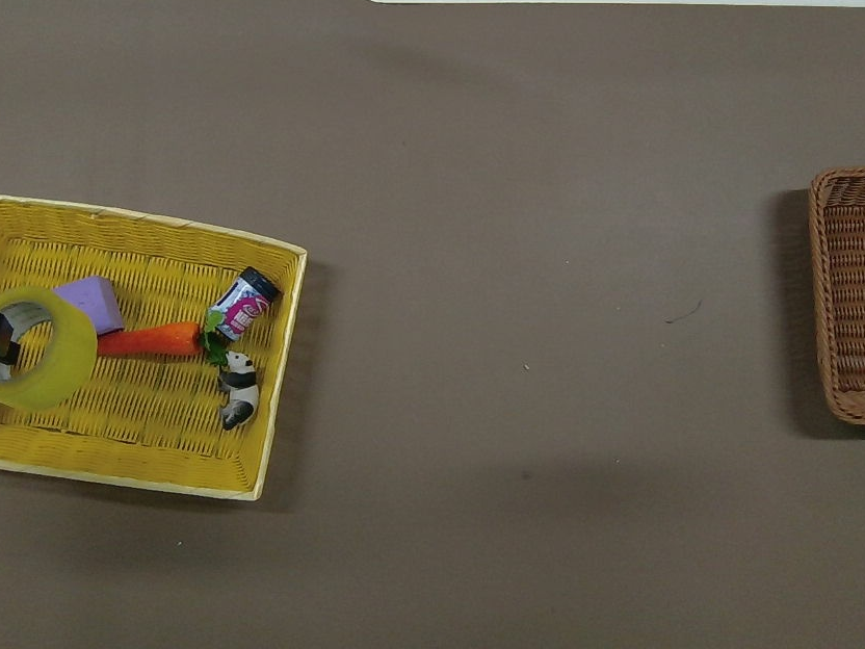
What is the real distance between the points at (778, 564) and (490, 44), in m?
0.72
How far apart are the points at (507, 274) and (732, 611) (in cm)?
47.0
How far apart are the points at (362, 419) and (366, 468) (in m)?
0.06
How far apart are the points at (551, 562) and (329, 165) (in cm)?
54.8
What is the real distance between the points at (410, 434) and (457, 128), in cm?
38.6
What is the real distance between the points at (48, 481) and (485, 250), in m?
0.58
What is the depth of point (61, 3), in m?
0.93
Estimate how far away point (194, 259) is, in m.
0.87
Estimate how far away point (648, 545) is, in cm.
84.1
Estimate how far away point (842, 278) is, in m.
0.86
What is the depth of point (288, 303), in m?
0.84
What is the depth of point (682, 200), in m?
0.90
